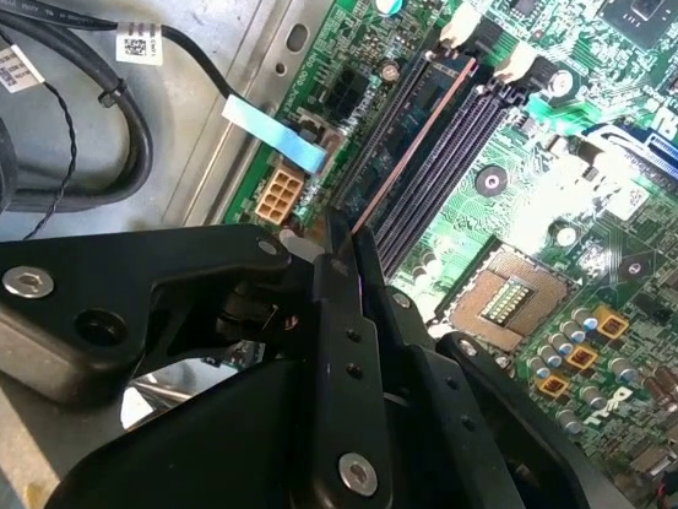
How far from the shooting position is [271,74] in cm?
16.9

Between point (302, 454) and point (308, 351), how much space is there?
0.026 m

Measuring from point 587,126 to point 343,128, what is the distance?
0.087 m

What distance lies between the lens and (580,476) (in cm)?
8.6

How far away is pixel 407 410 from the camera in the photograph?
0.089m

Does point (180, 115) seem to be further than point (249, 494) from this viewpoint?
Yes

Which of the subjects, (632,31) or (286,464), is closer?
(286,464)

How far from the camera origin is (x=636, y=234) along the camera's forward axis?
0.194 meters

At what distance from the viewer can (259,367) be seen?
0.086 metres

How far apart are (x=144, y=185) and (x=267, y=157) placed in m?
0.054

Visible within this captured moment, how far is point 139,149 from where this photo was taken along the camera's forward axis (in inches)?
6.95

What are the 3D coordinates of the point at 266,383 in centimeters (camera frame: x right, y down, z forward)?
(-1.2, 2.2, 8.2)

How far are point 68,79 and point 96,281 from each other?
128 mm

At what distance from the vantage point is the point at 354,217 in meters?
0.175

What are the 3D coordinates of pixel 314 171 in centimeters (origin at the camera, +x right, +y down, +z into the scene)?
(-0.8, -2.6, 15.2)

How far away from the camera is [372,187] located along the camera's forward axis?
173 millimetres

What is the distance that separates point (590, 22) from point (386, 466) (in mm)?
158

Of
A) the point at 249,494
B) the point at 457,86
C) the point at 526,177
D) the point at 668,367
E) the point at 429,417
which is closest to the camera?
the point at 249,494

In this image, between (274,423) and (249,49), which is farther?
(249,49)

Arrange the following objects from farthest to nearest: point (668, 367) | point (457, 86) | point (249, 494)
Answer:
1. point (668, 367)
2. point (457, 86)
3. point (249, 494)

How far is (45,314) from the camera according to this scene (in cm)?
6.5

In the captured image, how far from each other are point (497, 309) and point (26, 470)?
180 mm

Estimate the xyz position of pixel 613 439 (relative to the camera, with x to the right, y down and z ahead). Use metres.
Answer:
(0.138, 0.093, 0.246)
